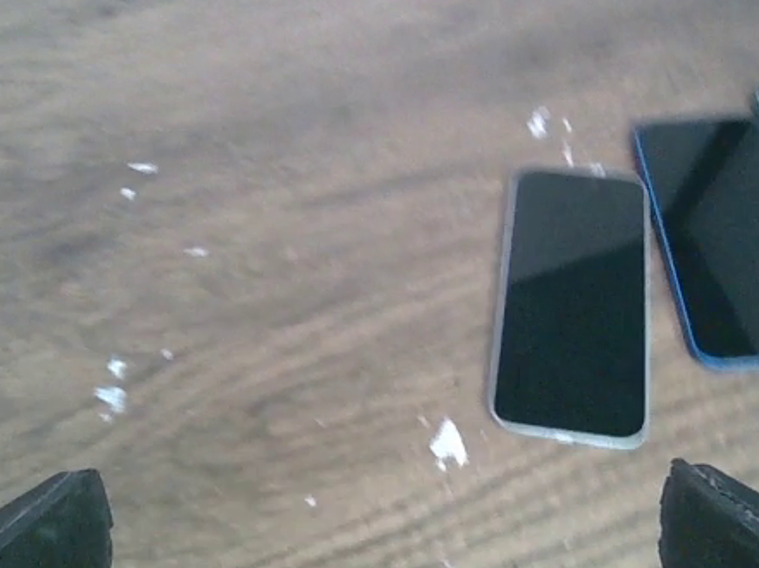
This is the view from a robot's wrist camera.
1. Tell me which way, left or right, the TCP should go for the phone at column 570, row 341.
right
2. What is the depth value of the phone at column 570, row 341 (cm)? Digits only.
32.2
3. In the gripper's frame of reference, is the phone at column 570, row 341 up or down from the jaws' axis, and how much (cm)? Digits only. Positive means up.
-9.9
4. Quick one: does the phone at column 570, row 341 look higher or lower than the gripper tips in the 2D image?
higher
